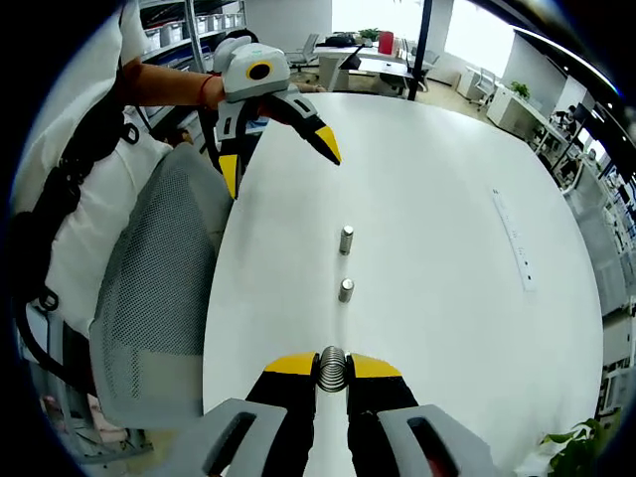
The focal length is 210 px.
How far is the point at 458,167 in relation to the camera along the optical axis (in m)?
0.418

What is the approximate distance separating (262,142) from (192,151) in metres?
0.211

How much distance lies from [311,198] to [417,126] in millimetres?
426

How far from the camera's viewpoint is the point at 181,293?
0.265 m

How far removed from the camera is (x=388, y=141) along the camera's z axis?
1.473ft

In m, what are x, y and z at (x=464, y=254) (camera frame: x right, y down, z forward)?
(0.240, 0.001, 0.312)

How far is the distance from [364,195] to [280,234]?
0.536 ft

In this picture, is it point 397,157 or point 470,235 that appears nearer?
point 470,235

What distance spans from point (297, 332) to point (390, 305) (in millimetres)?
131

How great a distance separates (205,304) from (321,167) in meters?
0.337

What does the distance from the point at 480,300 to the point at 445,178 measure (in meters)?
0.274

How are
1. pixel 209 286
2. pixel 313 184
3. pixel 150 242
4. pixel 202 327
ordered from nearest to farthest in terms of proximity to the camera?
pixel 150 242 → pixel 202 327 → pixel 209 286 → pixel 313 184

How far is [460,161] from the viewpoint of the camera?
1.415 feet

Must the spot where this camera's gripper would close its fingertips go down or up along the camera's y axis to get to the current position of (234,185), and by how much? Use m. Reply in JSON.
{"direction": "up", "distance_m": 0.140}

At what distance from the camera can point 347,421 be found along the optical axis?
0.208 m

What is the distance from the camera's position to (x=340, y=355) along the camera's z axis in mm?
108

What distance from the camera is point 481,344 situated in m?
0.243

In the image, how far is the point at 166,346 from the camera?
0.699 feet

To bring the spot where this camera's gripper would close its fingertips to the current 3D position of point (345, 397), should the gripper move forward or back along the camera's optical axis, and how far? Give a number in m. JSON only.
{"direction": "forward", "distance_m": 0.099}

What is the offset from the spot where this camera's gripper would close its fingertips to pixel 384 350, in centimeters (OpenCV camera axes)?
(7.1, 6.5, 12.6)

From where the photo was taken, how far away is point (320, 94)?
59.3 centimetres

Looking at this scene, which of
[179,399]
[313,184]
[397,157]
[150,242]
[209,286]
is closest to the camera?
[179,399]

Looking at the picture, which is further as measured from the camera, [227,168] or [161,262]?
[161,262]

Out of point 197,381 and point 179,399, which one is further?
point 197,381

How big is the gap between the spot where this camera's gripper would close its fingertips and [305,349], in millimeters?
145

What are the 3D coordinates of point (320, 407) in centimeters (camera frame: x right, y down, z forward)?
(-0.8, 19.6, 21.7)

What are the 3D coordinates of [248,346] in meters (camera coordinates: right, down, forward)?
(-0.105, 0.125, 0.253)
